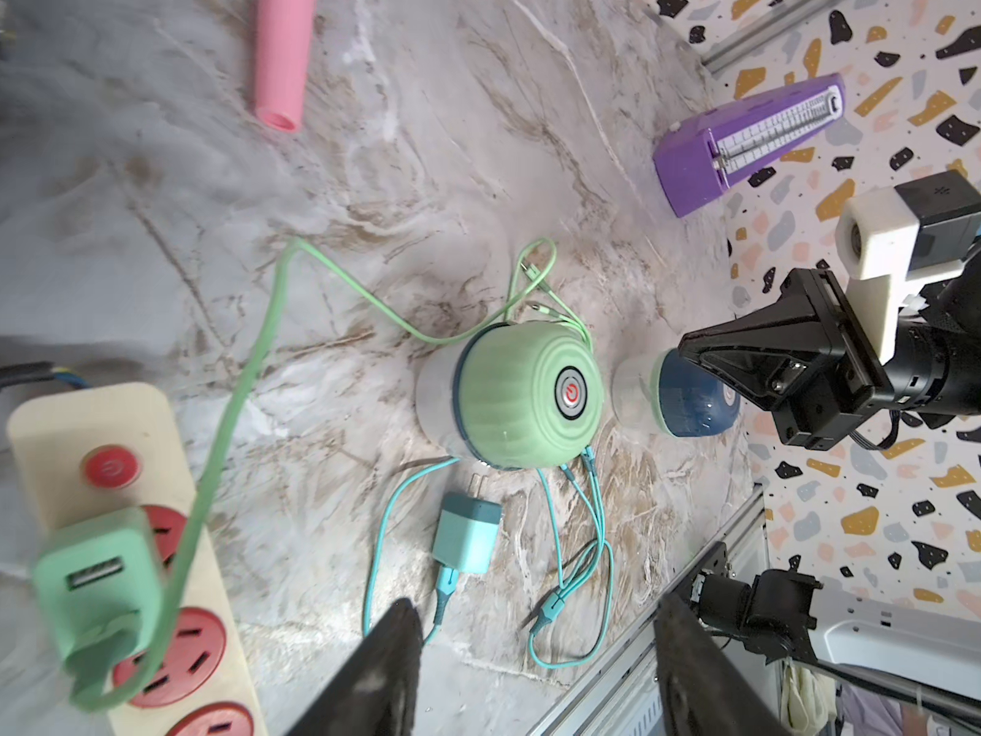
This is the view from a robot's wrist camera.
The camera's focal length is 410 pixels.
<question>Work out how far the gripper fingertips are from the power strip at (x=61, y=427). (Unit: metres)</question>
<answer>about 0.200 m</answer>
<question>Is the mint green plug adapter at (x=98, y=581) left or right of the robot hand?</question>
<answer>left</answer>
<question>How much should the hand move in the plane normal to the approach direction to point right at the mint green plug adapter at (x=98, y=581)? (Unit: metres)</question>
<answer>0.142 m left, then 0.025 m down</answer>
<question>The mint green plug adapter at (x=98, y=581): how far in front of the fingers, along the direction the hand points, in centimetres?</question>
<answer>about 2.9 cm</answer>
